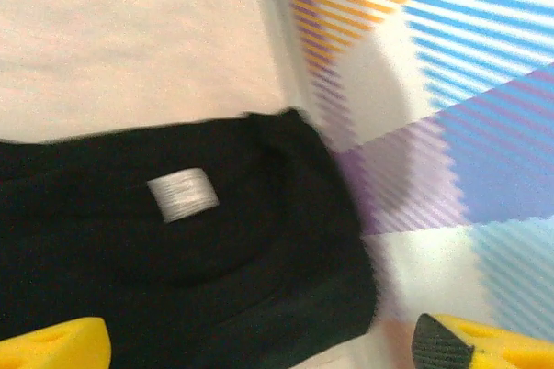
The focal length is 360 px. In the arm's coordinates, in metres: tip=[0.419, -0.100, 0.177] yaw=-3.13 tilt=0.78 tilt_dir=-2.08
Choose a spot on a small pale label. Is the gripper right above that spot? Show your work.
Small pale label: pixel (184, 195)
Going straight down, the gripper lands at: (152, 297)
Gap right in the picture ≈ 0.014 m
Gap up in the picture ≈ 0.065 m
Picture right, in the arm's axes = (cos(yaw), sin(yaw)) = (cos(-3.13), sin(-3.13)) = (-1.000, -0.012)
Picture up, in the arm's axes = (-sin(yaw), cos(yaw)) = (0.012, -1.000)
Move = gap right × picture right + gap up × picture up = 0.014 × (-1.000, -0.012) + 0.065 × (0.012, -1.000) = (-0.013, -0.065) m
Target = tip + move = (0.419, -0.100) + (-0.013, -0.065) = (0.406, -0.165) m
Length of the move = √((-0.013)² + (-0.065)²) = 0.066 m
Lined up (within 0.02 m)? 0.066 ≥ 0.02, so no
